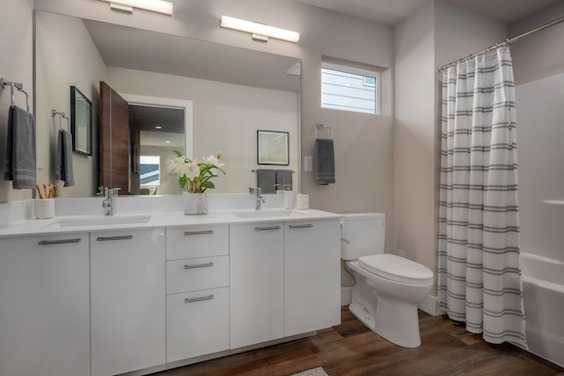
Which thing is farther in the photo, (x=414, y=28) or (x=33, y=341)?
(x=414, y=28)

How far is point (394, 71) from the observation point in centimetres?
253

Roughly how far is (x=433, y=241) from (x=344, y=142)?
1.12 metres

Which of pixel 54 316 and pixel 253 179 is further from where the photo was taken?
pixel 253 179

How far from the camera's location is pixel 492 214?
1789mm

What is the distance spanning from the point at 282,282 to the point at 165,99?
1506mm

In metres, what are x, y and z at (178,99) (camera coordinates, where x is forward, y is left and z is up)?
(1.83, 0.76, 0.65)

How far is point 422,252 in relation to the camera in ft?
7.51

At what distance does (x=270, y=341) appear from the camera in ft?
5.68

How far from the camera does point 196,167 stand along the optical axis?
1759mm

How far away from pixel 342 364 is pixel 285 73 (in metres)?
2.12

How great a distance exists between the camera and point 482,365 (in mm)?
1597

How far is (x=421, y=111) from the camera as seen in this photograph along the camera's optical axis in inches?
89.5

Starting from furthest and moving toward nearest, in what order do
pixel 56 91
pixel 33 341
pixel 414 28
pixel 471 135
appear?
1. pixel 414 28
2. pixel 471 135
3. pixel 56 91
4. pixel 33 341

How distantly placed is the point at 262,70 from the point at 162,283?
170 cm

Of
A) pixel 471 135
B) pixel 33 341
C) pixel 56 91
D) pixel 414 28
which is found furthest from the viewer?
pixel 414 28

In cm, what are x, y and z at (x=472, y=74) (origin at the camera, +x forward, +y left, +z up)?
(195, -144, 86)

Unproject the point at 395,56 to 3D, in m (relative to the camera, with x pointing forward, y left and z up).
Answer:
(2.51, -1.11, 1.30)

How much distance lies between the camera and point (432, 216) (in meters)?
2.19

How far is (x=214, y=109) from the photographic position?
1924mm

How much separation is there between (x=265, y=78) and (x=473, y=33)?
193 centimetres

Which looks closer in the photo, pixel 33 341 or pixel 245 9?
pixel 33 341

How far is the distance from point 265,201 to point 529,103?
2.45 m
